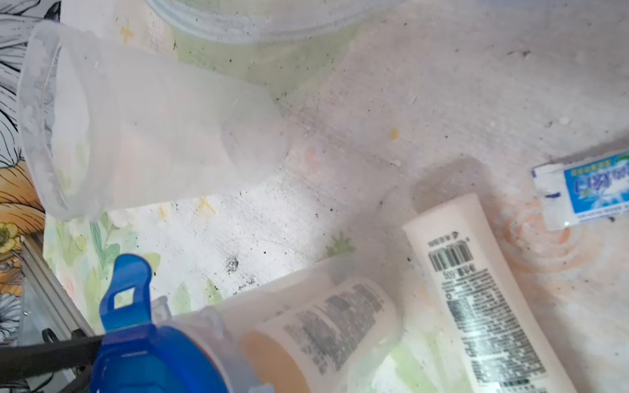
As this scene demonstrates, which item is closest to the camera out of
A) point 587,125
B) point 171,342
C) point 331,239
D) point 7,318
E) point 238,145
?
point 171,342

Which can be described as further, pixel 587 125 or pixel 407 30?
pixel 407 30

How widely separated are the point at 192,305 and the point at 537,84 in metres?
0.313

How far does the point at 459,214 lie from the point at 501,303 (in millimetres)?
42

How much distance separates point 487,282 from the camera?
170 mm

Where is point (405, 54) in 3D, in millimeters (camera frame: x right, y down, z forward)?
(50, -74, 206)

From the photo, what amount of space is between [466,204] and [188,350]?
14.0cm

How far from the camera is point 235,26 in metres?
0.271

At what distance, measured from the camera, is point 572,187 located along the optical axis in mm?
165

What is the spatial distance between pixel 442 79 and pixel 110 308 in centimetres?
19.8

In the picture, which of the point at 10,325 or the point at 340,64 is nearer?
the point at 340,64

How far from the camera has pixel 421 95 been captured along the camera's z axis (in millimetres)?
204

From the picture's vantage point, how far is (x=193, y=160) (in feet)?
0.634

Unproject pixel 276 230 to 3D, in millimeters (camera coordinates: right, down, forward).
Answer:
(-30, 25, 267)

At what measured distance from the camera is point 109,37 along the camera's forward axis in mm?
364

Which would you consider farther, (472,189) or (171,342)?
(472,189)

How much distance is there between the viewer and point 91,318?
0.450 metres

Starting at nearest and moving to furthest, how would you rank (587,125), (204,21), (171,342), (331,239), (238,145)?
(171,342) < (587,125) < (238,145) < (331,239) < (204,21)

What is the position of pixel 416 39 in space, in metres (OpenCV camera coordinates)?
(0.055, -0.081, 0.203)

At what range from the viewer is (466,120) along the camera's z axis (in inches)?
7.58

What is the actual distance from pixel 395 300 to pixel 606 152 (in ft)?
0.407

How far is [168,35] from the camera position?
0.314m

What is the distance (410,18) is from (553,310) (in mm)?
160
